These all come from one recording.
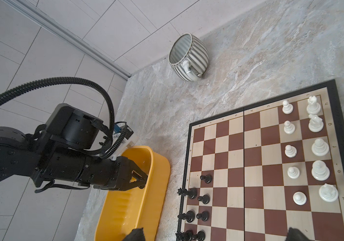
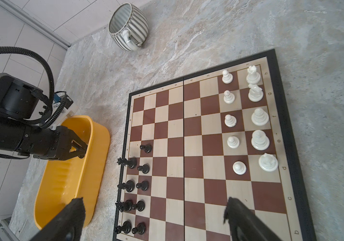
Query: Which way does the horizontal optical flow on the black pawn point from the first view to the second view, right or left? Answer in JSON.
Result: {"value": "left"}
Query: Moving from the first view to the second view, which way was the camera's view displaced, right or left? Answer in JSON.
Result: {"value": "right"}
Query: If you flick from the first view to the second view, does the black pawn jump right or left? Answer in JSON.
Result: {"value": "left"}
